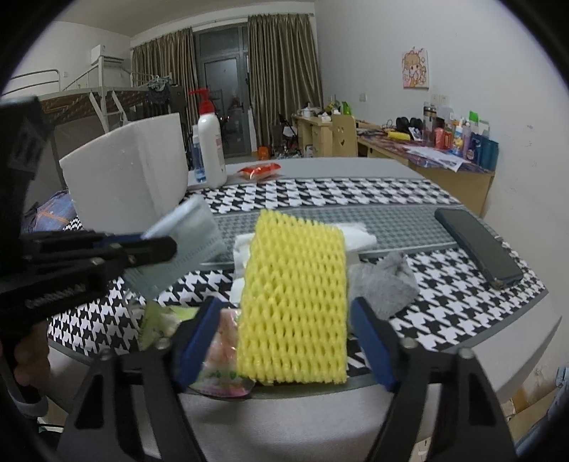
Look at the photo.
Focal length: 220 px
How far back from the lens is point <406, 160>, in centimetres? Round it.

It's roughly 59 centimetres from the lens.

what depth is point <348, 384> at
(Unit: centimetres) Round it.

11 centimetres from the camera.

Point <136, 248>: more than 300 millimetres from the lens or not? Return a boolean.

False

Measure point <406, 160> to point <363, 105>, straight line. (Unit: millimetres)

~1716 millimetres

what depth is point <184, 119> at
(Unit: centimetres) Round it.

Point <184, 119> sits about 298 centimetres away.

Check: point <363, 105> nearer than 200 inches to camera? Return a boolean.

True

